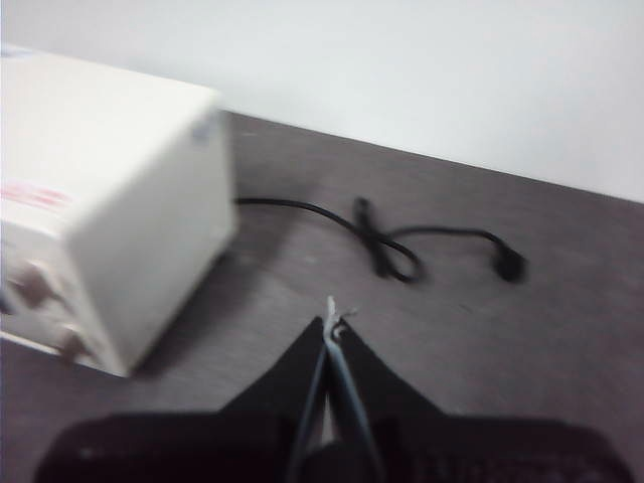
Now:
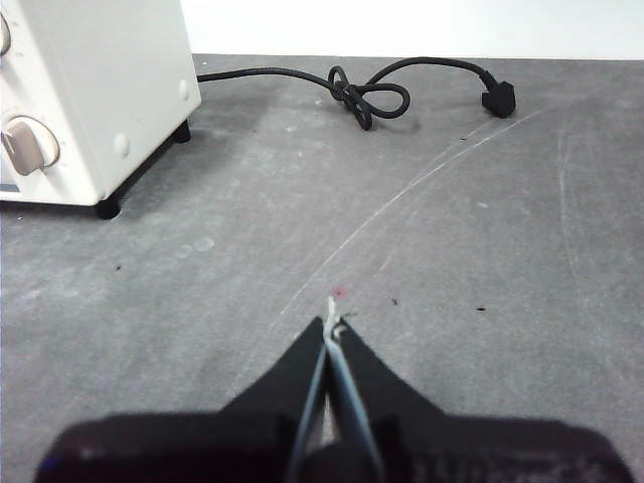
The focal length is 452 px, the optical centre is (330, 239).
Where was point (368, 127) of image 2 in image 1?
[383, 275]
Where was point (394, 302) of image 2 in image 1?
out of view
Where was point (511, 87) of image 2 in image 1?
[520, 257]
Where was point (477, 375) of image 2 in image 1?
out of view
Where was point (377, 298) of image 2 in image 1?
out of view
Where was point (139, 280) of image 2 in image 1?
hidden
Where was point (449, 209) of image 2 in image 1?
hidden
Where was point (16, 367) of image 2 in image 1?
out of view
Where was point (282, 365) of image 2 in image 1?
on the gripper
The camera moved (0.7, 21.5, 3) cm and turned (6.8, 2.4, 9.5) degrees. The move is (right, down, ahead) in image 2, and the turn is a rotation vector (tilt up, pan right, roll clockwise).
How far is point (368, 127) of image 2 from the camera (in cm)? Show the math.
Match in image 1: (383, 275)
Lens distortion: small
With the camera's turn undone = (383, 275) rotated by (-6.8, -2.4, -9.5) degrees = (374, 321)
Shift in y = 321 - 127 = 194 px
Pixels from centre = 321 - 239 = 82 px
Depth = (focal length · move down - pixels from centre · move ahead) / shift = (452 · 21.5 - 82 · 3) / 194 = (9718 - 246) / 194 = 9472 / 194 = 48.8 cm
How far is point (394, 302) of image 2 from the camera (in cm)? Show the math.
Match in image 1: out of view, so can't triangulate
Depth ≈ 28.7 cm
